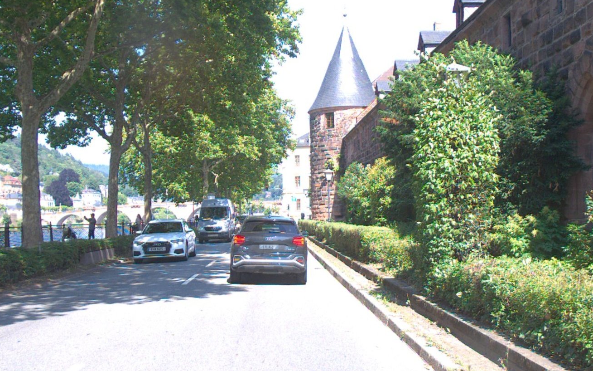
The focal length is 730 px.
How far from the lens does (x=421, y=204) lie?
10.9m

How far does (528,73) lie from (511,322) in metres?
14.5

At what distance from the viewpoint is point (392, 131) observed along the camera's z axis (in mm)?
25088

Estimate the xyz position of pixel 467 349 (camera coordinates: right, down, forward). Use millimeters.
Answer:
(1781, 1620, 7549)

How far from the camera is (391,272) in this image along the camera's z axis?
14.9 meters

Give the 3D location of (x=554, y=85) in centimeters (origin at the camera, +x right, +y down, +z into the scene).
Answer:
(730, -270, 2081)

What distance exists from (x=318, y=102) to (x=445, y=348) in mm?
68605

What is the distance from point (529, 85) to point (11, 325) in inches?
596

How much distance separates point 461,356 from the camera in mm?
7111

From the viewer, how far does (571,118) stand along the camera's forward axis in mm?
19975

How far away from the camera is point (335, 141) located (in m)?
74.1

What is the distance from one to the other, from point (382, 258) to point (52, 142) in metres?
35.7

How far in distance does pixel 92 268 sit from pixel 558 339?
18.7 meters

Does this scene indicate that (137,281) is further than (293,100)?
No

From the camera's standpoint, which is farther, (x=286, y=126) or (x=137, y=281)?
(x=286, y=126)

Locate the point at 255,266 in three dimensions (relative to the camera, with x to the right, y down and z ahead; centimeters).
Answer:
(-89, 166, 1587)

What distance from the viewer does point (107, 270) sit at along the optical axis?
22.5 metres

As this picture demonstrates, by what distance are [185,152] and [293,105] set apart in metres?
13.9

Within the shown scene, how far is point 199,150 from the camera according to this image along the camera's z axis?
69601 millimetres

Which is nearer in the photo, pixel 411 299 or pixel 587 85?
pixel 411 299

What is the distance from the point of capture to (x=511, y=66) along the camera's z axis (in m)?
21.8

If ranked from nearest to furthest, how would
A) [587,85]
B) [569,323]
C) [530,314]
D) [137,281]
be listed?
[569,323]
[530,314]
[137,281]
[587,85]

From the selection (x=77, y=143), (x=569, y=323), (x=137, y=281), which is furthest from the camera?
(x=77, y=143)
